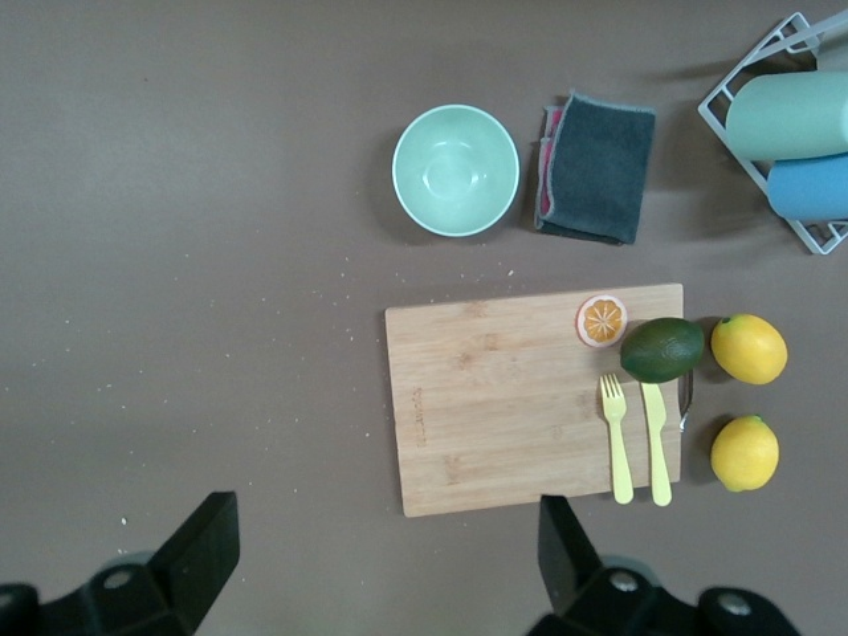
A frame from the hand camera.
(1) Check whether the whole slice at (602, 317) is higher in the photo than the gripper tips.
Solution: Yes
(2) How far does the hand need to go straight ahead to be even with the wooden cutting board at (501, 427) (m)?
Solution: 0.394 metres
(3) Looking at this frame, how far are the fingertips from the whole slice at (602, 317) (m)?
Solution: 0.443 metres
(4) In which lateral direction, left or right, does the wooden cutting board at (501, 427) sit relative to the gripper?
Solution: Right
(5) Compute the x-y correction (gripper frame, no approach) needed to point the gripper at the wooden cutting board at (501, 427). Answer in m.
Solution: Right by 0.097 metres, then down by 0.105 metres
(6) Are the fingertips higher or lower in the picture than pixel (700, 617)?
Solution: Higher
